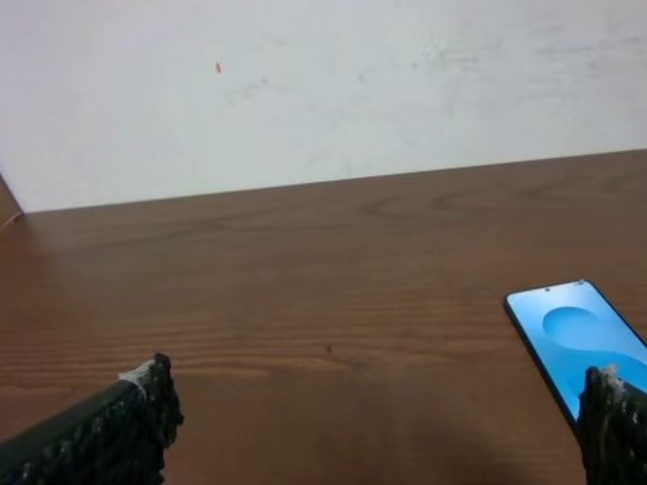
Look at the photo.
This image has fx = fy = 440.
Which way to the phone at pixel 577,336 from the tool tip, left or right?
right
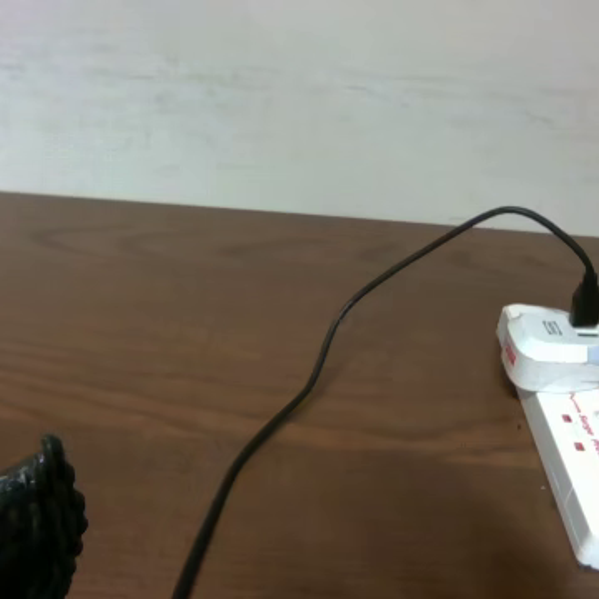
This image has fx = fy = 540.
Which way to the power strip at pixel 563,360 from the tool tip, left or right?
right
